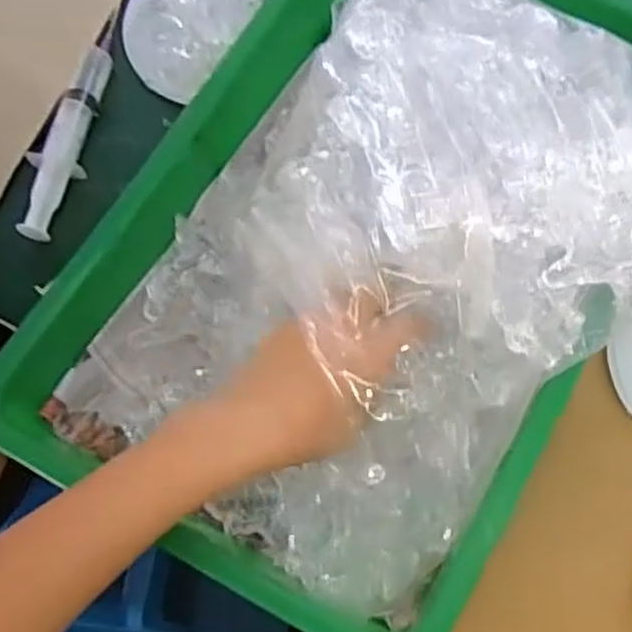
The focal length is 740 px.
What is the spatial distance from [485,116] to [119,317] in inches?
9.41

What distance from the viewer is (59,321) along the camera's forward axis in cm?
42.1

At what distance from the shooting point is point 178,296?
1.548 ft

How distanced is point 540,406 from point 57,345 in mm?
262

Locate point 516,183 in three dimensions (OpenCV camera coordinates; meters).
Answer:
(0.103, -0.067, 0.380)

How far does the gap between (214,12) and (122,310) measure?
9.40 inches

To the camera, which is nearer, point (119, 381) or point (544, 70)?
point (544, 70)

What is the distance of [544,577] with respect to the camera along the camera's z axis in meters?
0.45

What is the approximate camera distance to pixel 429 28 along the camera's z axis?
1.289 ft

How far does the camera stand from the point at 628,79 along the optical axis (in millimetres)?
377

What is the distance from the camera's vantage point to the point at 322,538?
1.303ft

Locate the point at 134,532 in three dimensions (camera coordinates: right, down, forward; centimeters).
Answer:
(-8.2, 10.0, 34.6)

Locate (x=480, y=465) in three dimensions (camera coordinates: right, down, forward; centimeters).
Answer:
(9.3, 8.4, 40.3)

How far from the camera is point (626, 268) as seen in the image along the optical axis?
0.35m

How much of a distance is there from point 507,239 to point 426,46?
0.11 m

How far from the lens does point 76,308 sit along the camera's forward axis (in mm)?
429

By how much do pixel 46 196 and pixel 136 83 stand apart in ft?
0.35

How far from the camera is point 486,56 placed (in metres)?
0.39

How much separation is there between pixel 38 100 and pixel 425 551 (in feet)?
1.50
